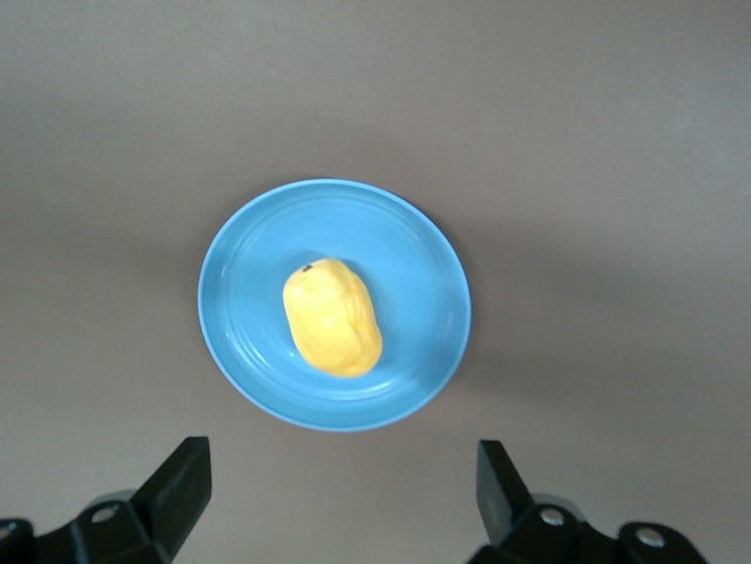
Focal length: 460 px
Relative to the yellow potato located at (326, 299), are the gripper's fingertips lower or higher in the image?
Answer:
lower
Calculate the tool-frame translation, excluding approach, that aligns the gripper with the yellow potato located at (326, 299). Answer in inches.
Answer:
left 0.8 and up 1.3
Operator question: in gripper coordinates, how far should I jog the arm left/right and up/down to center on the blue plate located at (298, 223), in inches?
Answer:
left 1.8 and up 3.3
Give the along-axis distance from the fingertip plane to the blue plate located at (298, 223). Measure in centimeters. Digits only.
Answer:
17.3
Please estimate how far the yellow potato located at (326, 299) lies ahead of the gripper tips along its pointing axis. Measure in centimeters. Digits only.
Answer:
13.8
